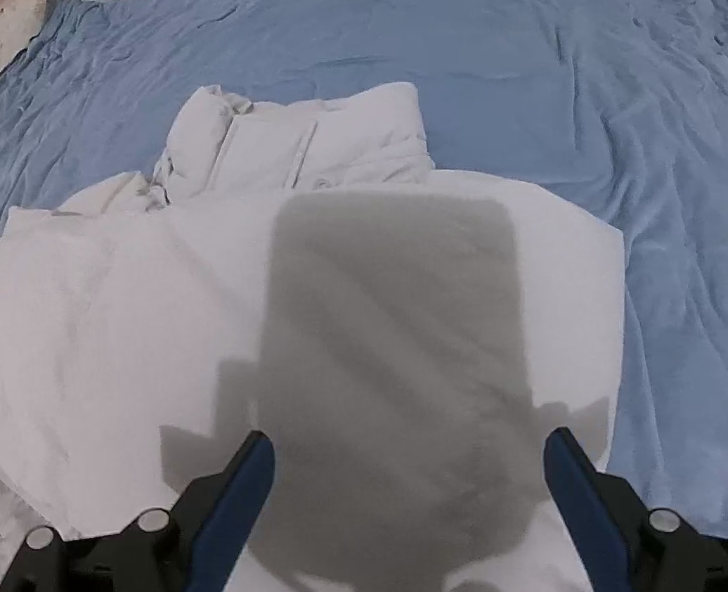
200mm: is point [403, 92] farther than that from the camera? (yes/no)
yes
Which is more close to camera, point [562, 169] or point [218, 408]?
point [218, 408]
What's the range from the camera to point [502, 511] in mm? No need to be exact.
128
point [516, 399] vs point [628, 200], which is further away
point [628, 200]
